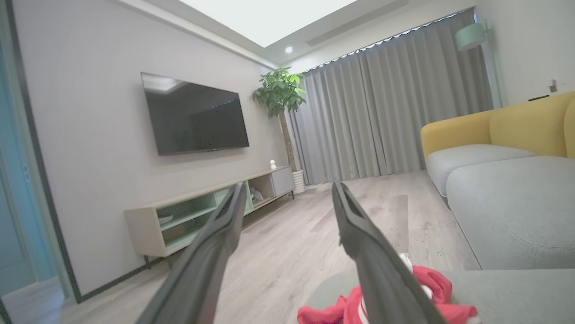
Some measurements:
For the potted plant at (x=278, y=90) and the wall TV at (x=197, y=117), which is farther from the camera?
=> The potted plant.
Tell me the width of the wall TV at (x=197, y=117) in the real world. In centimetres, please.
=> Approximately 72.0 centimetres.
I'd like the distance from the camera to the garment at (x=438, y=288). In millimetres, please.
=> Approximately 316 millimetres.
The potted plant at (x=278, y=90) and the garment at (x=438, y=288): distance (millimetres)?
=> Approximately 3146 millimetres.
